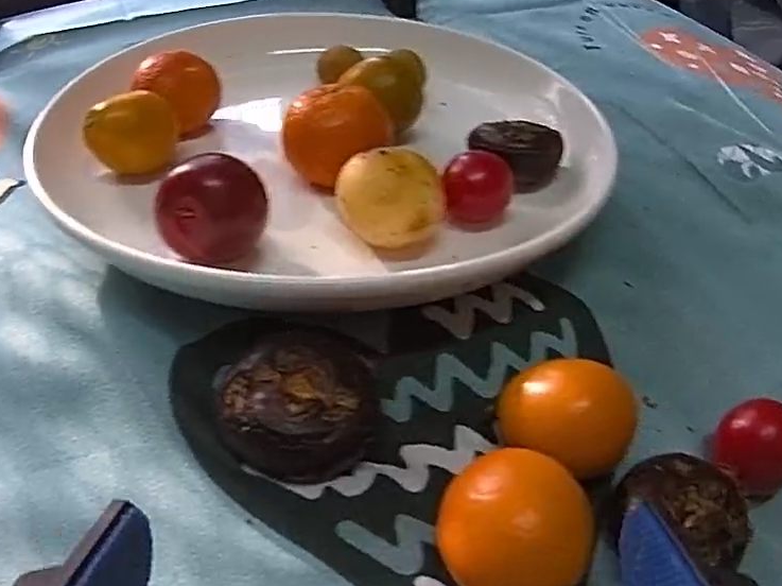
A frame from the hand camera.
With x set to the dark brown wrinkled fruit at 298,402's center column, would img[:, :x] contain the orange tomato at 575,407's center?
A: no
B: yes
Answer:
A
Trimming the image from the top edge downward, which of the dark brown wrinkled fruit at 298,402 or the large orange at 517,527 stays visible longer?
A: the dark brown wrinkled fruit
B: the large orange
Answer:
B
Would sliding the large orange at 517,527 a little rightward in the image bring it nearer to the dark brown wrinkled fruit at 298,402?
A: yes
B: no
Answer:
B
